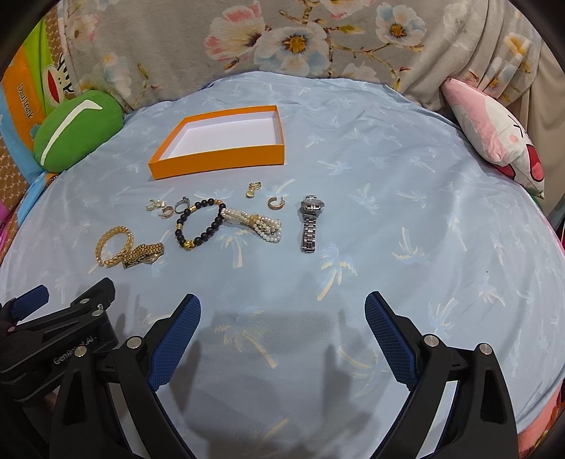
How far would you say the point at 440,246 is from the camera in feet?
0.66

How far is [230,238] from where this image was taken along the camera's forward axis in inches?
8.55

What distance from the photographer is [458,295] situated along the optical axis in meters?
0.16

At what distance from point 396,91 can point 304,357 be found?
765 millimetres

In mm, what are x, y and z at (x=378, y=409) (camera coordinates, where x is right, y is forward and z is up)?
(68, 110, -124)

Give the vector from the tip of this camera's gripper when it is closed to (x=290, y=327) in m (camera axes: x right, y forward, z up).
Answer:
(0.004, 0.029, -0.032)

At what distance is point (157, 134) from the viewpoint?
418 mm

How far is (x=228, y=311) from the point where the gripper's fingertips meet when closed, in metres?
0.07

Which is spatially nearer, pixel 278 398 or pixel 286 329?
pixel 278 398

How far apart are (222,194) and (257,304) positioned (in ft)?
0.50

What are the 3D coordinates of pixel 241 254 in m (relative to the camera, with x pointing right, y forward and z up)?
(-0.040, 0.205, -0.016)

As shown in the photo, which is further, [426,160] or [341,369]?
[426,160]

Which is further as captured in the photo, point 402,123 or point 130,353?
point 402,123

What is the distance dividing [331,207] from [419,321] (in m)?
0.15

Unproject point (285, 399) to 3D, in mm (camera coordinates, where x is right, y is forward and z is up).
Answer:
(1, 122, -113)

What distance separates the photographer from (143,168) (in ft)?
1.06

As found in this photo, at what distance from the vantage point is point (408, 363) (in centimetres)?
6.1

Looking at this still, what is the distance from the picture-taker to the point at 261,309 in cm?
16.9

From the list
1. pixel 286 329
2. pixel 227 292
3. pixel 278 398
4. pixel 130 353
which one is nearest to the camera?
pixel 130 353

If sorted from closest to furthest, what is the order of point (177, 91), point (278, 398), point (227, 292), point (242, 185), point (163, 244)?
point (278, 398), point (227, 292), point (163, 244), point (242, 185), point (177, 91)

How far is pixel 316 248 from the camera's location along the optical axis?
20.7 centimetres

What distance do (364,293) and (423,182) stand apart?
0.742 feet

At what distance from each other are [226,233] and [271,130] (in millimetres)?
266

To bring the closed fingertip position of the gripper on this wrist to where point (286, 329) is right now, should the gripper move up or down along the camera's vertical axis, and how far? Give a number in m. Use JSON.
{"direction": "down", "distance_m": 0.034}

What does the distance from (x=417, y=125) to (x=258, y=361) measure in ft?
2.05

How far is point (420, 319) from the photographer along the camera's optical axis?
15.4 centimetres

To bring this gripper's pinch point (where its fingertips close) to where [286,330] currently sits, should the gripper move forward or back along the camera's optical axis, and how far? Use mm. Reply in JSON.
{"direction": "forward", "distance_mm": 28}
